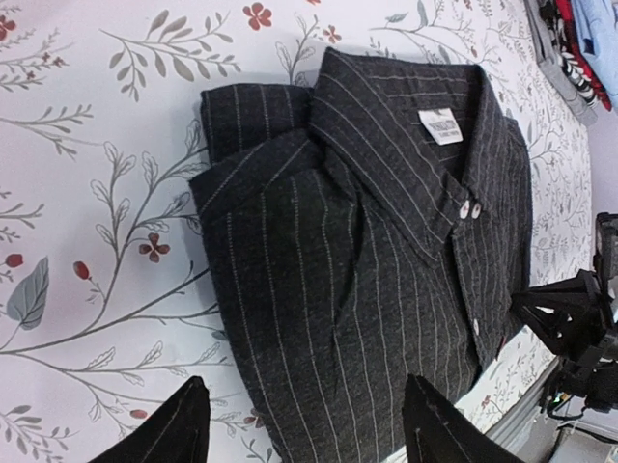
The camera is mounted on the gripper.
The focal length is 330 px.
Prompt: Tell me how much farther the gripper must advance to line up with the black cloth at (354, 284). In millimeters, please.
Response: The black cloth at (354, 284) is 59mm ahead.

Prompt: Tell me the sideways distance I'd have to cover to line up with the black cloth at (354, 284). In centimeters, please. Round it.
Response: 2cm right to line up with the black cloth at (354, 284).

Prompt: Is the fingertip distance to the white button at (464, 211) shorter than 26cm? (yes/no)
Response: Yes.

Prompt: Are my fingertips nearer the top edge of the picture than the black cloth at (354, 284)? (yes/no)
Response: No.

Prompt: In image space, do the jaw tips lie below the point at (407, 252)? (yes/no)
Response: Yes.

